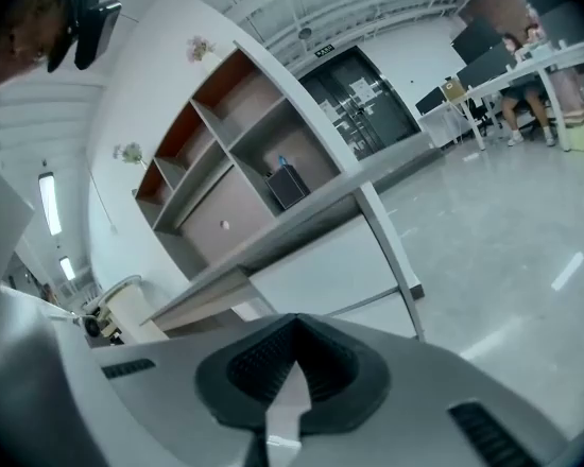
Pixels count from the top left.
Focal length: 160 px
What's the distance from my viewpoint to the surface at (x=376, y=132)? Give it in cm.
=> 221.6
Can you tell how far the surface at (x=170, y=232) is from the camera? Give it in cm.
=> 70.8
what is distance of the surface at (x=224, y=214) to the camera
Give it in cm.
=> 64.2
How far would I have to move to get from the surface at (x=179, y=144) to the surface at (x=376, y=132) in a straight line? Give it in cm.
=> 282.9
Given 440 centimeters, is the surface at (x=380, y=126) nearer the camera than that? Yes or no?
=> Yes.
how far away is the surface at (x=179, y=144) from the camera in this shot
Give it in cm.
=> 56.7
